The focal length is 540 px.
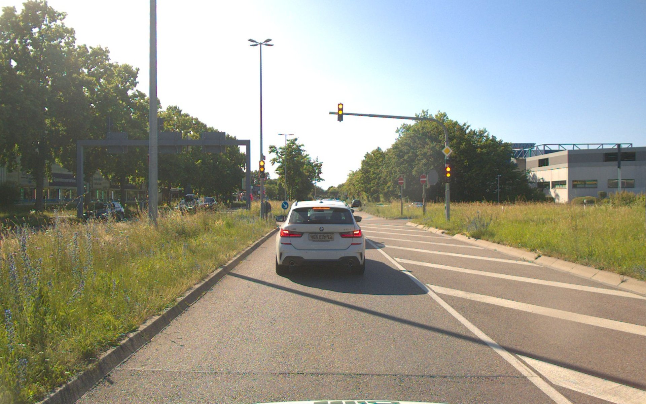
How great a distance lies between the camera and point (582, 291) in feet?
30.8

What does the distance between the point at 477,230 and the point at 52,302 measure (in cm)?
1709

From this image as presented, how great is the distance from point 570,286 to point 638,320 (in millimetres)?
2873

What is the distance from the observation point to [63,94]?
4568 cm

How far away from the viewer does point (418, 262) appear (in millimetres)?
13188

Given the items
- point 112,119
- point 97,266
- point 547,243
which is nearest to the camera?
point 97,266

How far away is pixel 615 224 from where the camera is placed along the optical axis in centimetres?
1786

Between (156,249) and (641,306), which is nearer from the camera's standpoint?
(641,306)

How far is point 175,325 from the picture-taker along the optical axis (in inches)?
263

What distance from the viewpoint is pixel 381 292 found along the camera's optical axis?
903 cm

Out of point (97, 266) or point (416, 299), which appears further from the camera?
point (416, 299)

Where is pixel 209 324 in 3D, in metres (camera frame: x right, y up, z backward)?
(-1.49, -1.50, -6.79)

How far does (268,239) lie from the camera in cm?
1998

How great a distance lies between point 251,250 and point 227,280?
527cm

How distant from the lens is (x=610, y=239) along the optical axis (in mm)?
14737

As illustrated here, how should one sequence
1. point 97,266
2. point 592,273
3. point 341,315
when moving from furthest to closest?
point 592,273, point 97,266, point 341,315

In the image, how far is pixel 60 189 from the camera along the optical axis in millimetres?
66805

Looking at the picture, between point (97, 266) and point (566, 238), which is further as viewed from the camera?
point (566, 238)

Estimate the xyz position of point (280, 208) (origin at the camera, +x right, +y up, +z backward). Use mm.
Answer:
(-4234, -811, -48039)

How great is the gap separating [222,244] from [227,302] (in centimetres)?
526

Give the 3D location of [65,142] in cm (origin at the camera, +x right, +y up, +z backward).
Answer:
(-2150, 434, -4442)

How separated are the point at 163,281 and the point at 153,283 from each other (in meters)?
0.53

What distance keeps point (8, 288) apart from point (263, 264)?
7.01 metres
